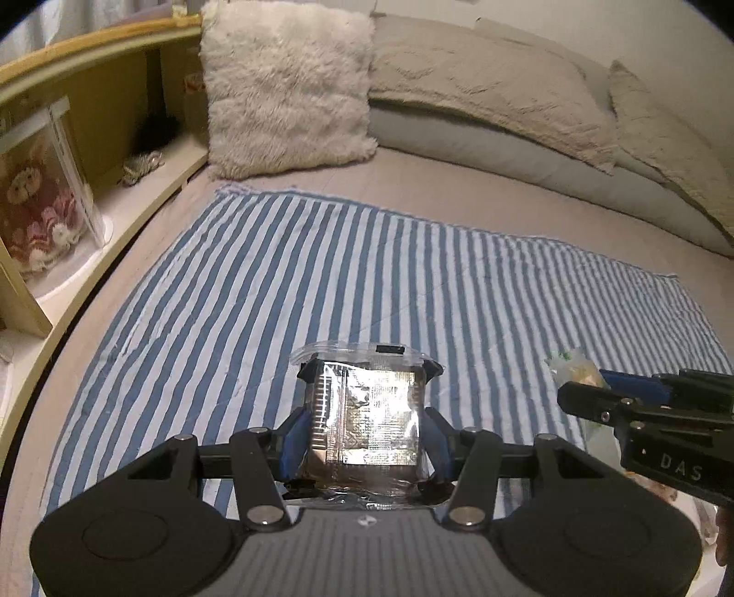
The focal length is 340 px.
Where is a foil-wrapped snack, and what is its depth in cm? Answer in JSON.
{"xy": [365, 394], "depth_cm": 14.1}
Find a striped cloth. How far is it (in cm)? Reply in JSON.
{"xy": [269, 274], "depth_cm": 36.9}
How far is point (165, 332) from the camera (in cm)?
29.3
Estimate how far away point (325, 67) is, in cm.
45.5
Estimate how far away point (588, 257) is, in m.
0.496
